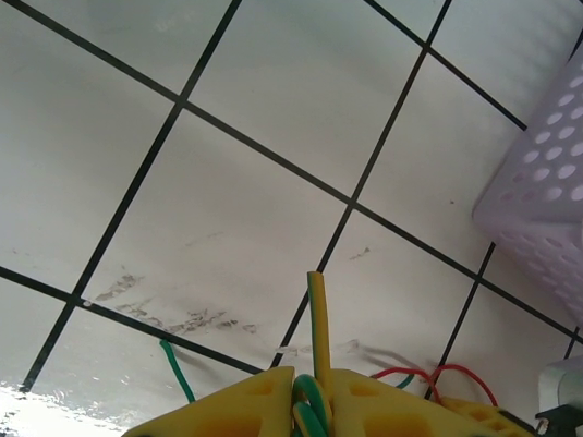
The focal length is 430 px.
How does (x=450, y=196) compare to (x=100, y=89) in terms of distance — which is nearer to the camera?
(x=100, y=89)

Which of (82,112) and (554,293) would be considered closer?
(82,112)

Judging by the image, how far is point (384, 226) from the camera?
238mm

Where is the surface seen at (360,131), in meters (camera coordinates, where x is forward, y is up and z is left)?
(0.231, 0.047, -0.037)

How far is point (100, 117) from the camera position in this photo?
0.623ft

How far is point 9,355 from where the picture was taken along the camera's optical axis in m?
0.181

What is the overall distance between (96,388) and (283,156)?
13.8cm

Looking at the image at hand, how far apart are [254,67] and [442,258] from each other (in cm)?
15.1

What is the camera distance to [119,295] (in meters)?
0.194

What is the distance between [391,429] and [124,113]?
0.173 meters

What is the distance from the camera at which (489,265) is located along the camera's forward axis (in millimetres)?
264

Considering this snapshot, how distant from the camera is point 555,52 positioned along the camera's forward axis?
276mm

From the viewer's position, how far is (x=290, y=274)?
0.724 ft

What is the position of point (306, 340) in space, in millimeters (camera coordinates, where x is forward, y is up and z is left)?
(225, -64, -8)

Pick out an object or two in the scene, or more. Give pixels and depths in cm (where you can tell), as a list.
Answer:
- counter (232, 132): 20.9 cm
- yellow cable (318, 317)

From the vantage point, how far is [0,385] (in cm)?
18.0

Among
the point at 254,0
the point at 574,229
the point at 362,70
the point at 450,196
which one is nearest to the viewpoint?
the point at 574,229

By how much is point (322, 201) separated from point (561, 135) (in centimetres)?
13.9
